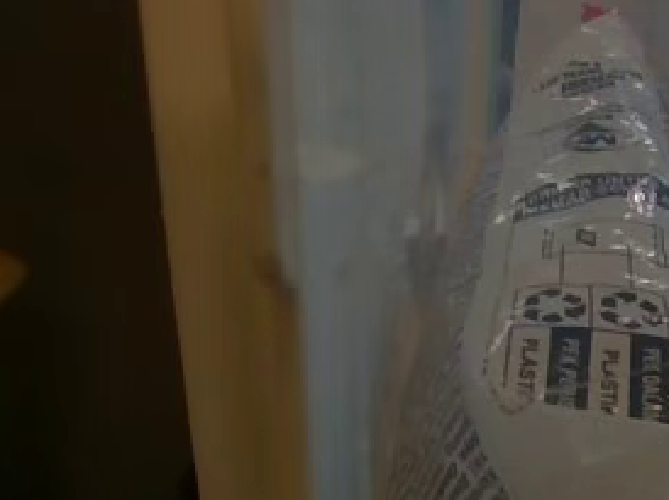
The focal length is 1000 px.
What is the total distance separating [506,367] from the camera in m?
0.07

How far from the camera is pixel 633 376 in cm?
6.3

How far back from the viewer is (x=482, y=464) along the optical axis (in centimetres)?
6.1

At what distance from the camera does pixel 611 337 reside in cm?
6.7
